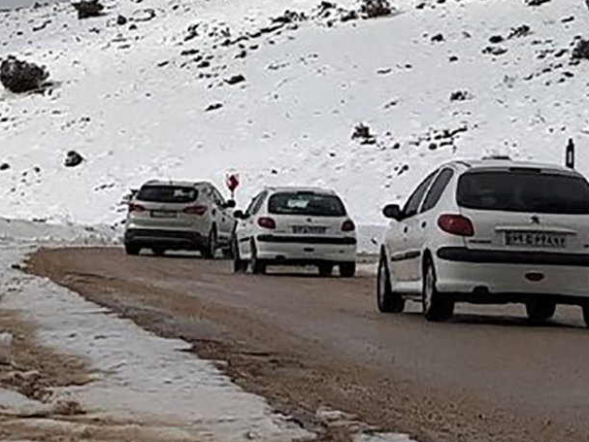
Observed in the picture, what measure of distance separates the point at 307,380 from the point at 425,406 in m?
1.46

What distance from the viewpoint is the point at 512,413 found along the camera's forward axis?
10414mm

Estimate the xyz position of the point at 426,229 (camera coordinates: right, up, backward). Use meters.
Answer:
(1.38, -0.09, -17.93)

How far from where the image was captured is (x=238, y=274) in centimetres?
2844

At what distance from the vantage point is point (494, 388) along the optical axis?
11.8m

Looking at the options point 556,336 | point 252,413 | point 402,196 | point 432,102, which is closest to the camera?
point 252,413

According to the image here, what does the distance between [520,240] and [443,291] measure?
94cm

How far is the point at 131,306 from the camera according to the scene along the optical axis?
18509 millimetres

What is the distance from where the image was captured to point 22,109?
247 ft

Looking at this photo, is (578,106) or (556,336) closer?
(556,336)

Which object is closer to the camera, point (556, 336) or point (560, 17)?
point (556, 336)

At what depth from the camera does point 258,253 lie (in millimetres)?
28575

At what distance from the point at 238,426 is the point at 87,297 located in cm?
1049

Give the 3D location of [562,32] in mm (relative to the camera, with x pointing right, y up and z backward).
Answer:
(10852, 7630, -68941)

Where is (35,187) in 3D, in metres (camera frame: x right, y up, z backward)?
(-9.73, 1.24, -64.80)

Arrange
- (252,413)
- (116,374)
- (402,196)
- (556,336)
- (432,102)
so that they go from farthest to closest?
(432,102) > (402,196) > (556,336) > (116,374) > (252,413)

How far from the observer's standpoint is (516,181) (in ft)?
58.0

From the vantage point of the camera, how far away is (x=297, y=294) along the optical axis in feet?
73.2

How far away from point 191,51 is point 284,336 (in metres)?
64.4

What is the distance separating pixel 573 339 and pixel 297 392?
18.3 feet

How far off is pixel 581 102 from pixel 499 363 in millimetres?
47456

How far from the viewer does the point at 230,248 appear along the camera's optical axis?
3657cm
